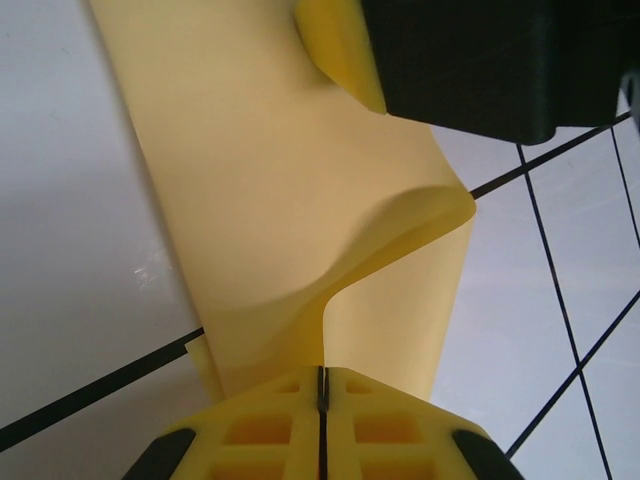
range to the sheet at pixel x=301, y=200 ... 4.3 in.
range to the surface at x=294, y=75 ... 4.4 in.
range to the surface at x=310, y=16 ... 4.0 in.
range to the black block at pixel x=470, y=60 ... 3.0 in.
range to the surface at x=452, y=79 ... 3.2 in.
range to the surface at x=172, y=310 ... 3.6 in.
